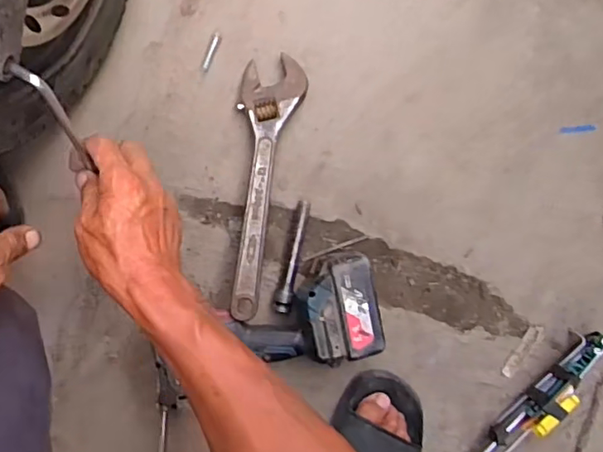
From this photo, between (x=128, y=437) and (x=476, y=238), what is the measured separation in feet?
1.555

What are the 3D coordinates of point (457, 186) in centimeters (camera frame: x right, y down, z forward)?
(18.4, -4.5, 67.8)

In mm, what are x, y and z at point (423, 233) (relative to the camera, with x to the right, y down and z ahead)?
(145, 10, 678)

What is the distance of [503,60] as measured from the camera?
2.217ft

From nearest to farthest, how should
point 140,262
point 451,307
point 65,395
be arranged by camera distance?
point 140,262 → point 65,395 → point 451,307

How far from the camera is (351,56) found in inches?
26.07

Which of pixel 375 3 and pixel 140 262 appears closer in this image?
pixel 140 262

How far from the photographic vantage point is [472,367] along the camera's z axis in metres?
0.691

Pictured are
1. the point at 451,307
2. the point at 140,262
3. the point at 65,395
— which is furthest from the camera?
the point at 451,307

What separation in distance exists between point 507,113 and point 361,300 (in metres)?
0.289

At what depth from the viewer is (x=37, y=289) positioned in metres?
0.615

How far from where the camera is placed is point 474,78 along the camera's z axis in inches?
26.76

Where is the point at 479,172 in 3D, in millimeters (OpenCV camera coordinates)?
(211, -62, 679)

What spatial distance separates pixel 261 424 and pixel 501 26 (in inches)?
21.02

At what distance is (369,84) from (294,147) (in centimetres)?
11.3

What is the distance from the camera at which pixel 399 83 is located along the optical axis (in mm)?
671

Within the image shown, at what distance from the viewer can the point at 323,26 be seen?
65.7 cm

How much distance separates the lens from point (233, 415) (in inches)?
14.98

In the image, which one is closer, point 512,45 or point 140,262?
point 140,262

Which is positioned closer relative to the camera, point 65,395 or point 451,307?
point 65,395

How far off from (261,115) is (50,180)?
9.32 inches

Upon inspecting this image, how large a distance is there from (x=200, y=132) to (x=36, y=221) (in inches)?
7.98

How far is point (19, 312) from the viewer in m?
0.536
